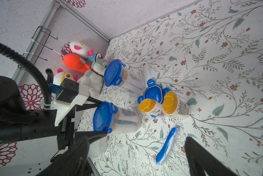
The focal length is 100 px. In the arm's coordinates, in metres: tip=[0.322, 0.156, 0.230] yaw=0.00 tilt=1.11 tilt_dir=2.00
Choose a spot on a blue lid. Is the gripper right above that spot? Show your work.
Blue lid: pixel (102, 117)
Going straight down, the gripper lands at: (194, 143)
Error right in the image ≈ -0.183 m
Error up in the image ≈ 0.059 m
Image right, in the arm's axes = (cos(yaw), sin(yaw)) = (cos(0.00), sin(0.00)) = (1.000, 0.000)
Image up, in the arm's axes = (-sin(yaw), cos(yaw)) = (0.000, 1.000)
Move = error right × image right + error up × image up = -0.183 × (1.000, 0.000) + 0.059 × (0.000, 1.000) = (-0.183, 0.059) m
Target = tip + move = (0.322, 0.156) + (-0.183, 0.059) = (0.139, 0.215) m
Distance to move = √((-0.183)² + 0.059²) = 0.192 m
Lined up (within 0.02 m)? 0.192 ≥ 0.02, so no
